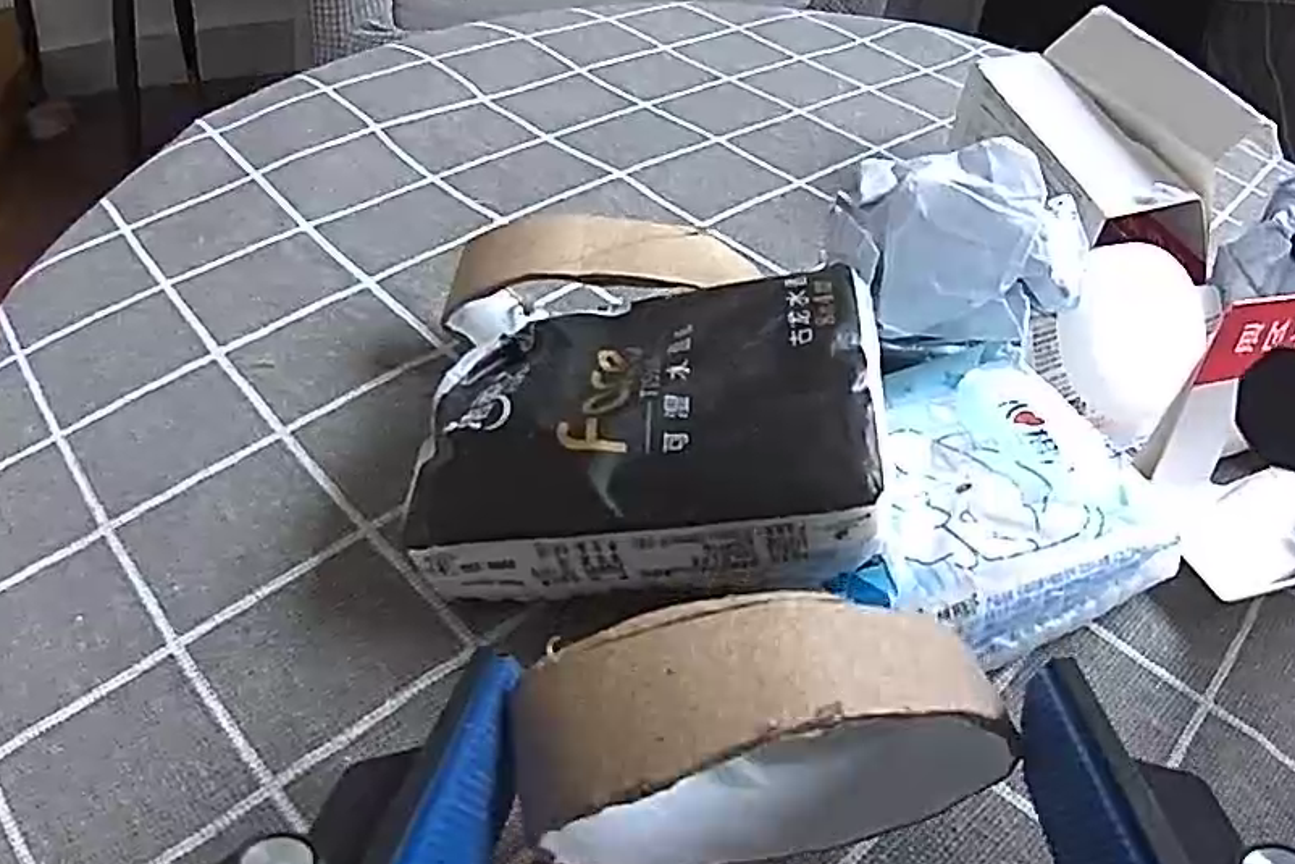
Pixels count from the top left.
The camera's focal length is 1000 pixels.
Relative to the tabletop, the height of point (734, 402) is 1.4 inches.
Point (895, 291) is 1.4 inches above the tabletop.
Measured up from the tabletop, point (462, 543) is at 0.8 inches.
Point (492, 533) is 0.9 inches above the tabletop.
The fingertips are 0.7 inches off the tabletop.
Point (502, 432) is 1.1 inches above the tabletop.
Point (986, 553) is 0.7 inches above the tabletop.
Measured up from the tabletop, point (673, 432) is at 1.3 inches.
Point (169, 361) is 0.0 inches above the tabletop.
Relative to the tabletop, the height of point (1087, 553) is 0.7 inches.
